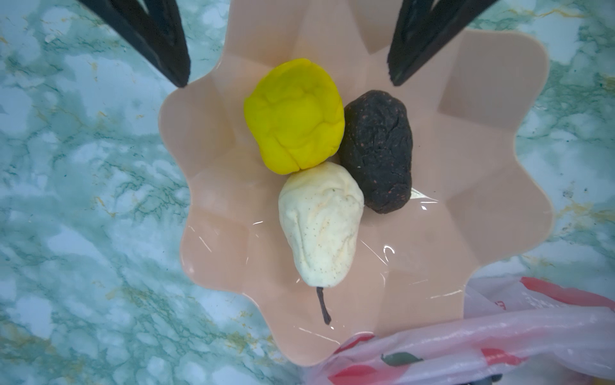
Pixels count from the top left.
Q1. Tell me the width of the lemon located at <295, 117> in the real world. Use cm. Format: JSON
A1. {"estimate_cm": 5.9}

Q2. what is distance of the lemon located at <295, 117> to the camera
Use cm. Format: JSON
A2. {"estimate_cm": 12.9}

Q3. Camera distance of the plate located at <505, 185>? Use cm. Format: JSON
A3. {"estimate_cm": 14.7}

